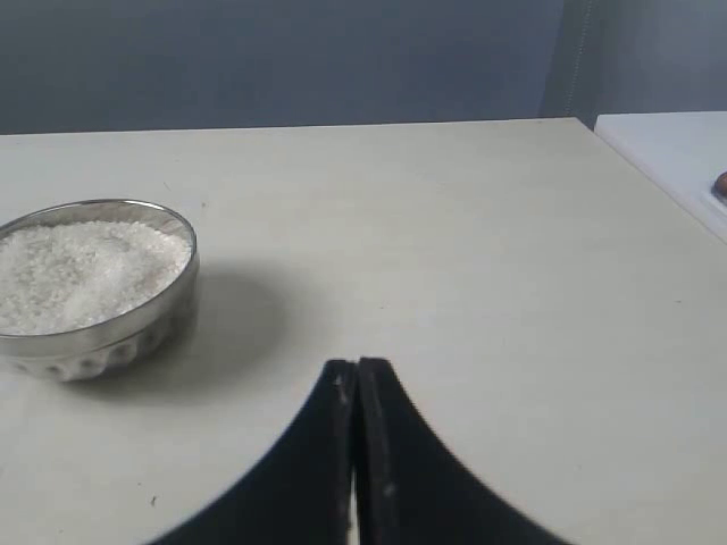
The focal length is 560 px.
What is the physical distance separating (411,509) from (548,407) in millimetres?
296

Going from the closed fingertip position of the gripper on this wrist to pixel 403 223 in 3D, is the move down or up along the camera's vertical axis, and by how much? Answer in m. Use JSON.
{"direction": "up", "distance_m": 0.055}

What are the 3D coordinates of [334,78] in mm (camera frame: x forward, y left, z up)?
(909, 44, 275)

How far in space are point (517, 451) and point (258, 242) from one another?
10.35 inches

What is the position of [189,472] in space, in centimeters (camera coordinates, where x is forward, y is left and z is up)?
(29.5, 9.0, -11.7)

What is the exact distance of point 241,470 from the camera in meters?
0.30

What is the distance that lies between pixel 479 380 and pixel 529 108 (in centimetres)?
77.2

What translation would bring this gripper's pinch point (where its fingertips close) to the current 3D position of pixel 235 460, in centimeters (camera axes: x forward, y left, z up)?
(18.1, 6.7, -8.2)

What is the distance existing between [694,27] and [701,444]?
86.8cm

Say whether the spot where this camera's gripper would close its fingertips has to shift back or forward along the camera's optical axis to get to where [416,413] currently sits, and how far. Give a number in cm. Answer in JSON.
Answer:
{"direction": "back", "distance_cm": 2.7}

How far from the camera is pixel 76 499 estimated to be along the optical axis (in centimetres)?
28.2

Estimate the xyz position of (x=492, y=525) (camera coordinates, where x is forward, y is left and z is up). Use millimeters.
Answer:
(63, -15, -31)

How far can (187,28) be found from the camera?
0.83m

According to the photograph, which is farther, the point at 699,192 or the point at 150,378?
the point at 699,192

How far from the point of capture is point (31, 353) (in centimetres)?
28.7

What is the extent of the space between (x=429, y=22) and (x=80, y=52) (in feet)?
1.72

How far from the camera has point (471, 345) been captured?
0.38m

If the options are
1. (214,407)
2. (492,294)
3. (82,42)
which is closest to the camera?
(214,407)

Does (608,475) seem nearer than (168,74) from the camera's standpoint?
Yes

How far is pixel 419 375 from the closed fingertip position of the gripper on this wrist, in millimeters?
240

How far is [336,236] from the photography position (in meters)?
0.48

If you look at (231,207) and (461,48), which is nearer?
(231,207)

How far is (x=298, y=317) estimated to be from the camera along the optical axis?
39.5 cm

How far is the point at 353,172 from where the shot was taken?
579mm

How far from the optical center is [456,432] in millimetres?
319

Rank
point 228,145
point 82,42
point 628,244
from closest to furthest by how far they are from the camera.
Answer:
point 628,244
point 228,145
point 82,42

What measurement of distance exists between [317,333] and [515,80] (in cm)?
74.2
